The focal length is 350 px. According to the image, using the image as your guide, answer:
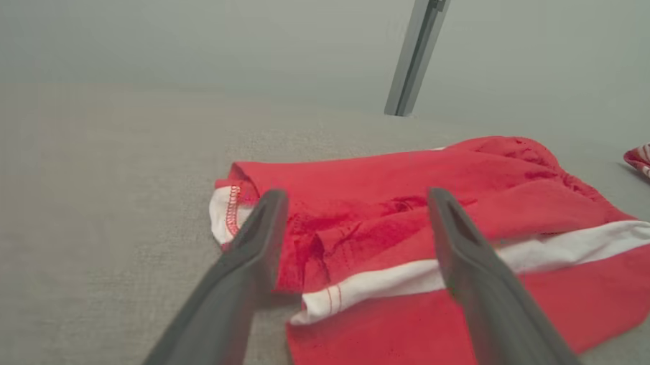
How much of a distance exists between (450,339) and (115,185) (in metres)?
0.227

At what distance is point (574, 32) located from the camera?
0.694 metres

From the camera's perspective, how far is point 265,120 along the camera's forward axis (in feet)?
1.189

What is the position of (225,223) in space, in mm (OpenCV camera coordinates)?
(-59, 25, 227)

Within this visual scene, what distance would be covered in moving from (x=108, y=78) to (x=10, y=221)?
19.86 inches

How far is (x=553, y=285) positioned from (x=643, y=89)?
3.005 feet

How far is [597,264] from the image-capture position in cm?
23.3

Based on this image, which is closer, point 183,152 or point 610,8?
point 183,152

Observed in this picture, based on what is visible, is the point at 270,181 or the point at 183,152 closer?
the point at 270,181

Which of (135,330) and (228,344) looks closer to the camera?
(228,344)

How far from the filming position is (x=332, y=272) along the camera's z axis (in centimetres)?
18.6

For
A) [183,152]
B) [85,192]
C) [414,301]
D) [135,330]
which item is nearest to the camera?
[135,330]

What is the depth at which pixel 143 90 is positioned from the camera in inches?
14.91

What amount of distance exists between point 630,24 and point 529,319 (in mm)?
975

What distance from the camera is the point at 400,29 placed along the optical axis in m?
0.658

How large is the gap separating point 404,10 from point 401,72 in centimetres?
12.6

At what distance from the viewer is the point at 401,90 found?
0.749 m

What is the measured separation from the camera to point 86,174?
253mm

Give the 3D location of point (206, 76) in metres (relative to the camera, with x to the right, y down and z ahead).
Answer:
(-0.214, -0.193, 0.656)

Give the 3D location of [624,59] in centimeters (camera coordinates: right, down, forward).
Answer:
(70.5, -28.8, 73.8)

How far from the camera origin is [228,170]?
280 millimetres

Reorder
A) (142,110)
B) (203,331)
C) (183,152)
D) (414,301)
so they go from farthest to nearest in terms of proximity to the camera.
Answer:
(142,110) → (183,152) → (414,301) → (203,331)

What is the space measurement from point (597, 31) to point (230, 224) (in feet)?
2.893
